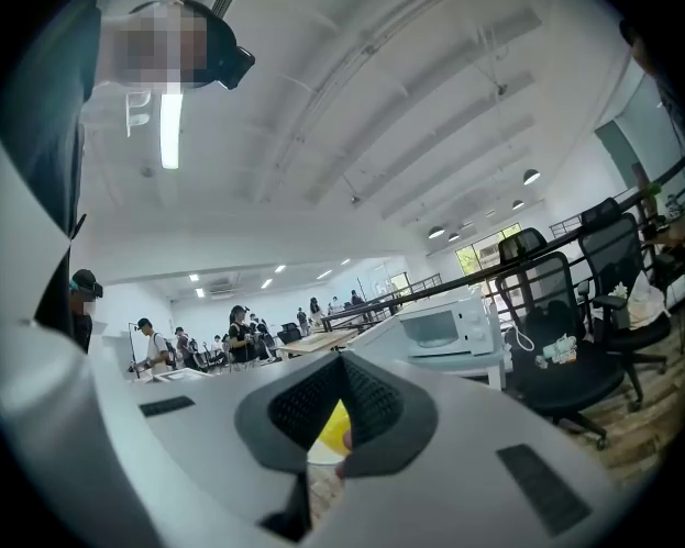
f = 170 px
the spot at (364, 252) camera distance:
439.7 centimetres
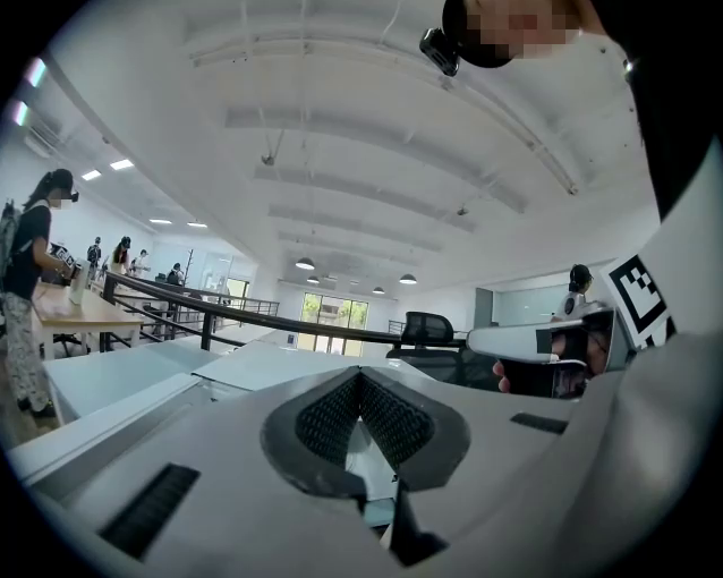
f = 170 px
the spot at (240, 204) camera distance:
296.4 centimetres
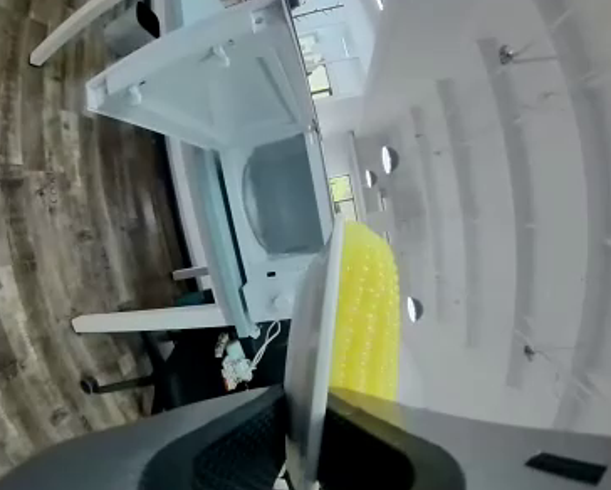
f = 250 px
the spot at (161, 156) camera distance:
147.1 centimetres
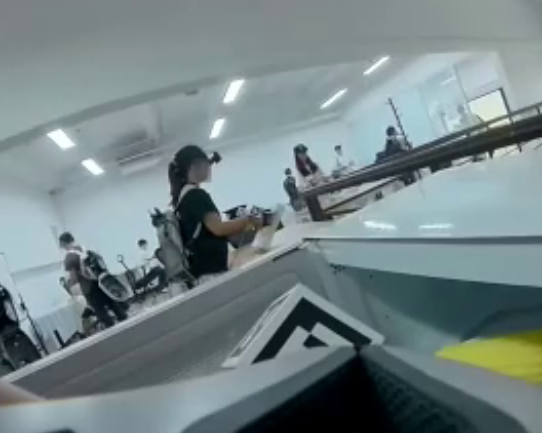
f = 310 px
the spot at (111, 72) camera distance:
229.1 centimetres
